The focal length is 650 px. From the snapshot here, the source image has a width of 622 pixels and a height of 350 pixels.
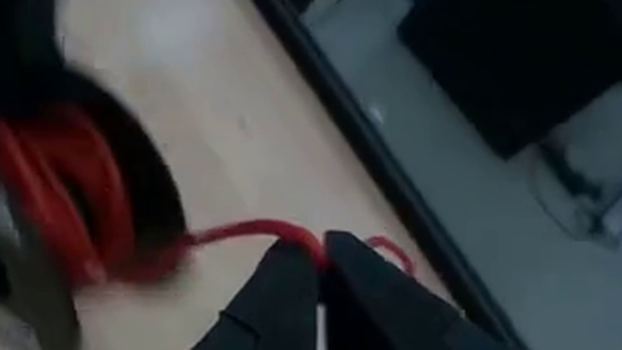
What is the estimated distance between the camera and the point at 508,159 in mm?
2324

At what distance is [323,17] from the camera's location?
213.2 centimetres

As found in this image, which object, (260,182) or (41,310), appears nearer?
(41,310)

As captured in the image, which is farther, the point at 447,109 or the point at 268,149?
the point at 447,109

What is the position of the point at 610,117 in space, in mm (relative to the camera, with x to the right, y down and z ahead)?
(1344, -262, 3037)

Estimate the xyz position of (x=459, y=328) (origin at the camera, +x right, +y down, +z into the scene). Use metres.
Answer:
(0.016, 0.016, 0.072)

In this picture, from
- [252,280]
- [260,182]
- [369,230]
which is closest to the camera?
[252,280]

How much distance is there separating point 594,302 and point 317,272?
2.270m

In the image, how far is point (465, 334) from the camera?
0.234 ft

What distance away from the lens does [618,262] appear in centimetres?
238.3

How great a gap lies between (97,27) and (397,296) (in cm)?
41.0

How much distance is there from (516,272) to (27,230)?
1.976m

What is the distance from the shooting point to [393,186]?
1.693ft

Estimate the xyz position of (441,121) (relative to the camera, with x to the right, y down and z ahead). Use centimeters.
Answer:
(43.0, -17.9, 220.8)

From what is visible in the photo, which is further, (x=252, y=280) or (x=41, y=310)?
(x=41, y=310)

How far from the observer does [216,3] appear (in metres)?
0.530

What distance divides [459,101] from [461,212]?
0.464m

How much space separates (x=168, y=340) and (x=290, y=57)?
0.911 feet

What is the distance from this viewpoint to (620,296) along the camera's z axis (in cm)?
226.2

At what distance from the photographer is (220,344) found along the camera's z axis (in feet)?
0.218

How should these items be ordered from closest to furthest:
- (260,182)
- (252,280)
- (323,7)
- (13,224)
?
(252,280), (13,224), (260,182), (323,7)

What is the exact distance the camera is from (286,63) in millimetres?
541

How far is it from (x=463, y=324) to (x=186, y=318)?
12.21 inches
